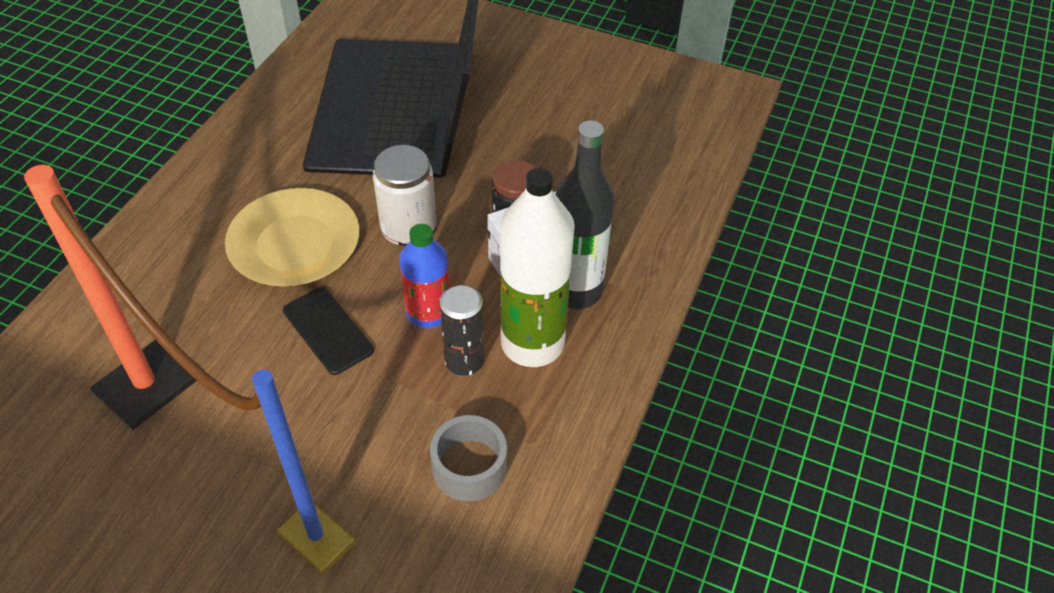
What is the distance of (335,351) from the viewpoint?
131.6cm

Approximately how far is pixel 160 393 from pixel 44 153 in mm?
1673

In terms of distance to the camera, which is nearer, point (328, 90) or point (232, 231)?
point (232, 231)

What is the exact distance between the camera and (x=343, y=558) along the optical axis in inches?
44.93

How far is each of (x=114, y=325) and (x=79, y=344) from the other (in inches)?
7.96

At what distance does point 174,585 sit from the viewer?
111.7cm

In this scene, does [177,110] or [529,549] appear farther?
[177,110]

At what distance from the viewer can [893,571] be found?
1.930 meters

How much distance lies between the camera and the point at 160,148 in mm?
2647

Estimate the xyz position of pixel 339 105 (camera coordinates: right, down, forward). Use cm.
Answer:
(-31.2, -31.8, 162.6)

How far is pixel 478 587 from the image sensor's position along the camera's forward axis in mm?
1122

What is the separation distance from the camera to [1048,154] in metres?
2.702

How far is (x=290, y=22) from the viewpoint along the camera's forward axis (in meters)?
2.415

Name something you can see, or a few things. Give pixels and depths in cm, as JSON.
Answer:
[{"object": "laptop", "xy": [390, 101], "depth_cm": 163.2}, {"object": "jar", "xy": [403, 192], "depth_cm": 135.8}]

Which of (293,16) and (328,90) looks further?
(293,16)

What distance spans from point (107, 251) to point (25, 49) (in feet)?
6.040

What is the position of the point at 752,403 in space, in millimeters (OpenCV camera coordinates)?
(500, 239, 2170)

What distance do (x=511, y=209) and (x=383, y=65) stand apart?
665mm
